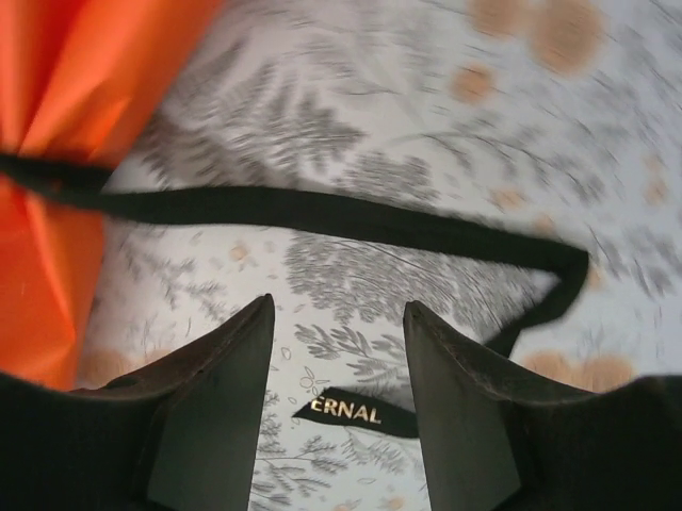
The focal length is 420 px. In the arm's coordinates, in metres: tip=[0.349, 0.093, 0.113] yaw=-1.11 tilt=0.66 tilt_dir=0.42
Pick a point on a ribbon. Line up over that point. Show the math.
Ribbon: pixel (352, 213)
Spot straight below the gripper: (336, 249)
Error right in the picture ≈ 0.010 m
Error up in the picture ≈ 0.022 m
Picture right, in the arm's axes = (cos(yaw), sin(yaw)) = (cos(-1.11), sin(-1.11)) = (0.445, -0.896)
Picture up, in the arm's axes = (-sin(yaw), cos(yaw)) = (0.896, 0.445)
Move = error right * picture right + error up * picture up = 0.010 * (0.445, -0.896) + 0.022 * (0.896, 0.445) = (0.024, 0.001) m
Target = tip + move = (0.349, 0.093) + (0.024, 0.001) = (0.373, 0.094) m
Distance to move = sqrt(0.024^2 + 0.001^2) = 0.024 m
Already lined up (within 0.02 m)? 0.024 >= 0.02, so no
